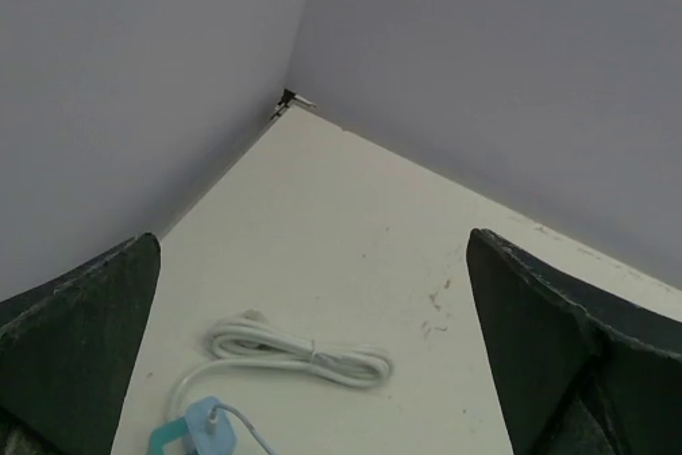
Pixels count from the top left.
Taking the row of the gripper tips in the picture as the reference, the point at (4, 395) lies below it.
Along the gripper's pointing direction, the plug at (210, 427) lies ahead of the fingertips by 21 mm.
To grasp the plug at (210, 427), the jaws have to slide left.
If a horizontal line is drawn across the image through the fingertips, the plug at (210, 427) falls below it.
